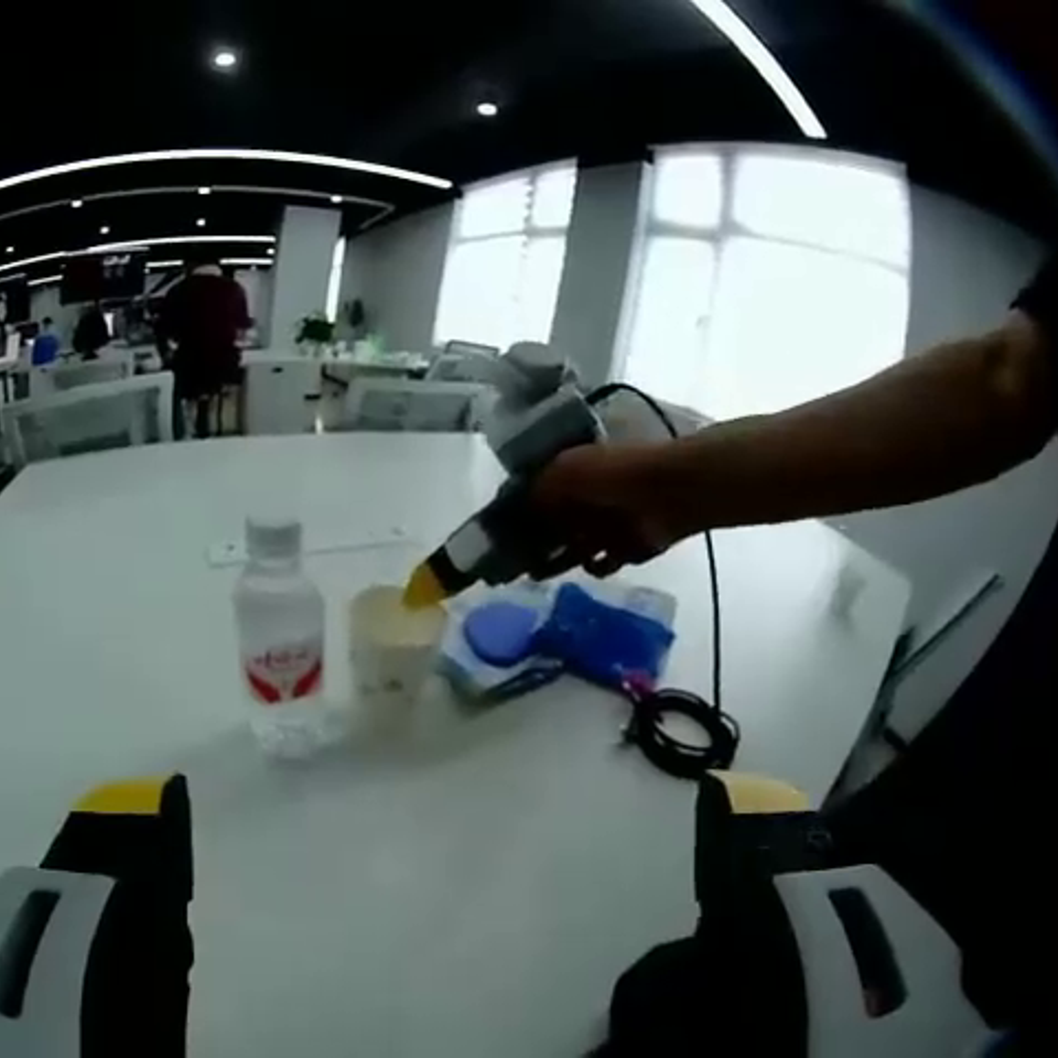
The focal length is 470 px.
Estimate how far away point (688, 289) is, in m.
2.16
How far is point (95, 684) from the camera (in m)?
0.30
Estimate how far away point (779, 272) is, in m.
1.65
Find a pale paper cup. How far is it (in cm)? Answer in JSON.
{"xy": [391, 649], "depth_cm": 31.0}
